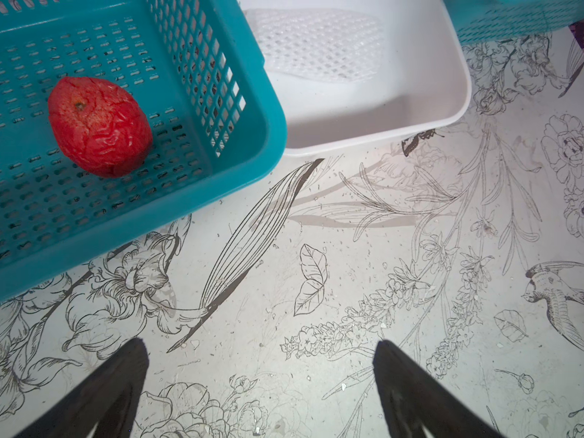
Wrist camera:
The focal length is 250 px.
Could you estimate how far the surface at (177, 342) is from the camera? 205 millimeters
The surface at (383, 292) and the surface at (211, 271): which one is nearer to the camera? The surface at (211, 271)
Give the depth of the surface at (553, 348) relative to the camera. 335 millimeters
